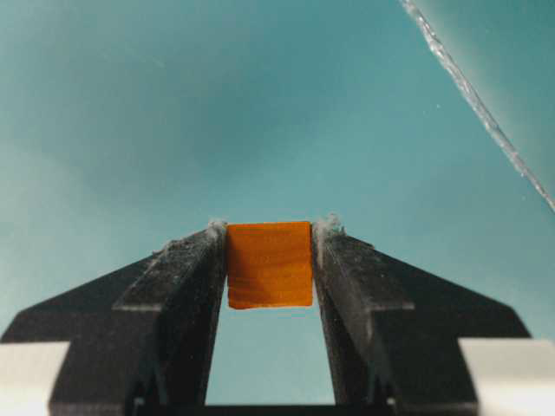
Measured from the camera, the point at x=22, y=107 is 29 cm away.
The picture puts the point at x=307, y=395 at a depth of 28 cm.
The range from the camera to the point at x=290, y=389 is 28 cm.
Going straight from the point at x=22, y=107 to the point at x=307, y=395 covers 20 cm.
The point at x=288, y=384 lies at roughly 28 cm from the camera.
The point at x=541, y=121 has a depth from the camera of 28 cm.
The point at x=277, y=323 appears at a camera distance of 28 cm.
